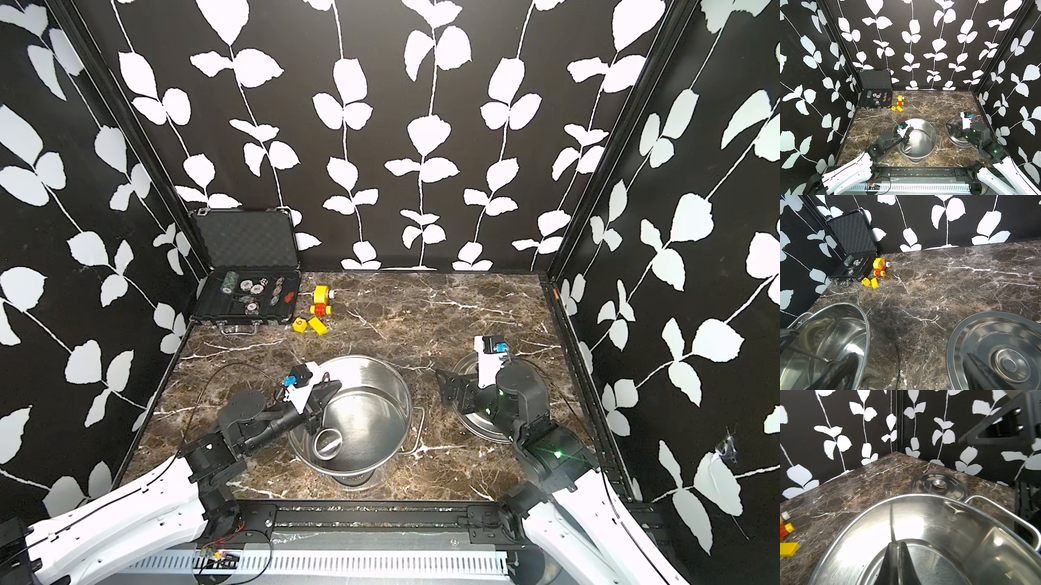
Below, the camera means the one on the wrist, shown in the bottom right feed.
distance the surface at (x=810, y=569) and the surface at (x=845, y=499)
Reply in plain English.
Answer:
About 230 mm.
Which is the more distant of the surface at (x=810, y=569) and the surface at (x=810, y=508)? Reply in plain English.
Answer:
It's the surface at (x=810, y=508).
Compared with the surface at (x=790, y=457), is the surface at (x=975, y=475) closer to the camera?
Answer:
no
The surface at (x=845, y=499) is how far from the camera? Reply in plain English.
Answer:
Maybe 417 mm.
